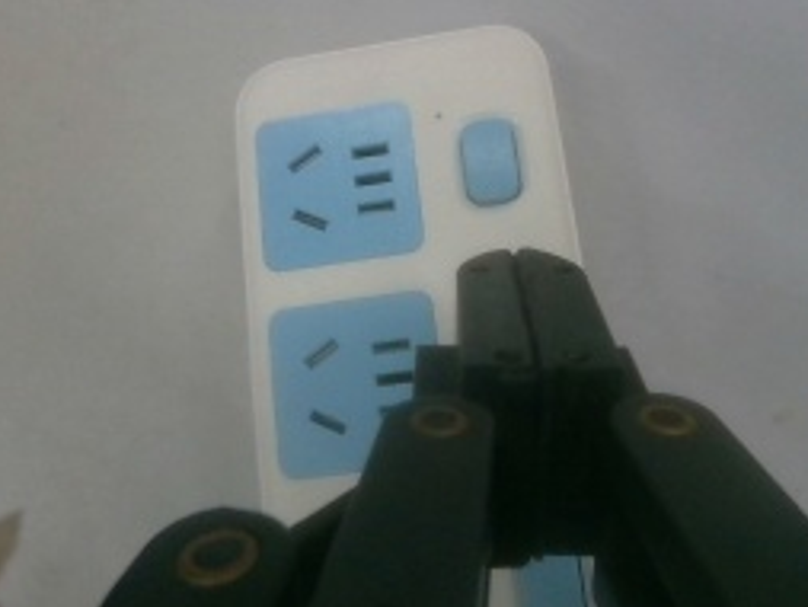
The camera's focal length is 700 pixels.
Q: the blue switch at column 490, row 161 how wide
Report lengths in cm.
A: 1.2
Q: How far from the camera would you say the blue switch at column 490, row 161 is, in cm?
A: 14.3
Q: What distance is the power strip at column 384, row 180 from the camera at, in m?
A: 0.145
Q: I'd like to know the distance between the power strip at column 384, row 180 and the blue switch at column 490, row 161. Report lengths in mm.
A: 22
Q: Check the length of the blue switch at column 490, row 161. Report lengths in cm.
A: 1.8
